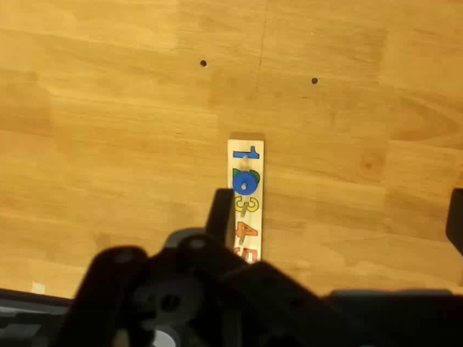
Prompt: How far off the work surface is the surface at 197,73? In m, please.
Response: 0.000 metres

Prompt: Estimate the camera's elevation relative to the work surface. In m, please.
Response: 0.572 metres

